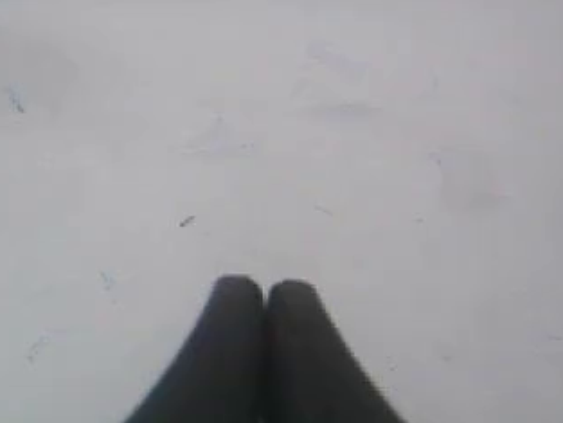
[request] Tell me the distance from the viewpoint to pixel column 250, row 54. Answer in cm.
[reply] approx. 42.8 cm
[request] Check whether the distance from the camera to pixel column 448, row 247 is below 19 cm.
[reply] no
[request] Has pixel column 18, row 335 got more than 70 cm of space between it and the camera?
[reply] no
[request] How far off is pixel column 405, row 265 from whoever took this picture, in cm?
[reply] approx. 33.8 cm
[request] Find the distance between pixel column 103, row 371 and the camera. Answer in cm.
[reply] approx. 29.5 cm
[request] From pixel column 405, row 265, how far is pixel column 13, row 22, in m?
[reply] approx. 0.233 m
